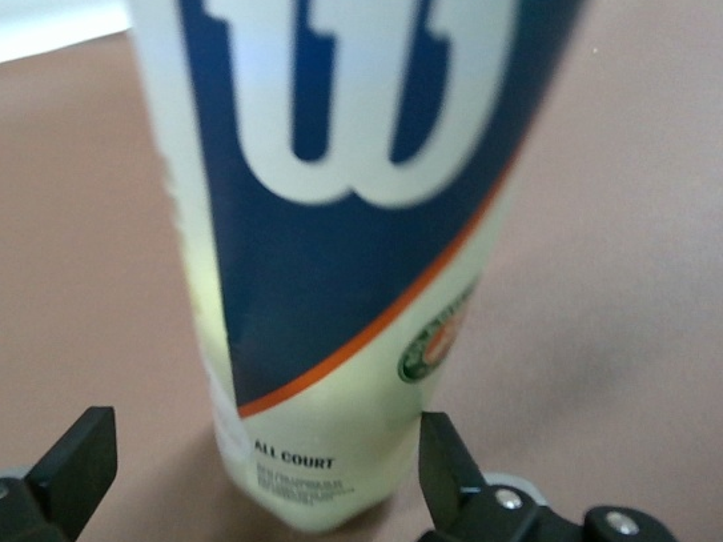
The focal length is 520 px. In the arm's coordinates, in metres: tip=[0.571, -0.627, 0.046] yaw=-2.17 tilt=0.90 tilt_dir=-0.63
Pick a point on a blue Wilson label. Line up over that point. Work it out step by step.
Blue Wilson label: at (372, 60)
Spot straight below the gripper: (270, 497)
Offset right in the image: about 0.016 m
Offset up in the image: about -0.010 m, ignoring height (the point only appears above the landing spot because of the viewpoint)
Image right, in the arm's axes = (cos(yaw), sin(yaw)) = (cos(-2.17), sin(-2.17)) = (-0.564, -0.826)
Image up, in the arm's axes = (-sin(yaw), cos(yaw)) = (0.826, -0.564)
Move = offset right * image right + offset up * image up = 0.016 * (-0.564, -0.826) + (-0.010) * (0.826, -0.564) = (-0.017, -0.008) m
New position = tip + move = (0.571, -0.627) + (-0.017, -0.008) = (0.554, -0.635) m
Length of the move = sqrt((-0.017)^2 + (-0.008)^2) = 0.019 m
Lined up before moving (within 0.02 m)? 0.019 < 0.02, so yes
